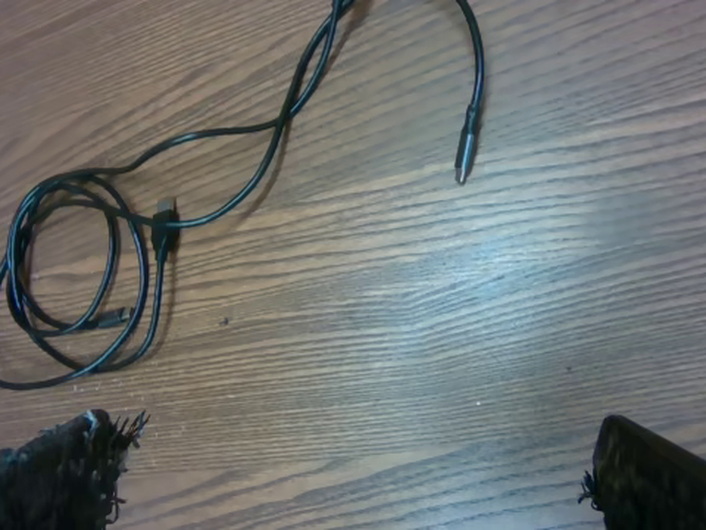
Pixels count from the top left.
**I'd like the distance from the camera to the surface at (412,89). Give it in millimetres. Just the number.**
299

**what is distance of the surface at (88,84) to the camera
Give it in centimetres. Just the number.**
38.5

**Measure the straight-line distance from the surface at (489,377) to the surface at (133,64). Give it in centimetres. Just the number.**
34.8

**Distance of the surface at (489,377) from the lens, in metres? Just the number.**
0.266

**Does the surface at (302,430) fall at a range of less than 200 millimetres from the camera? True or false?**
False

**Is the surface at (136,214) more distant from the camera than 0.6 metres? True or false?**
False

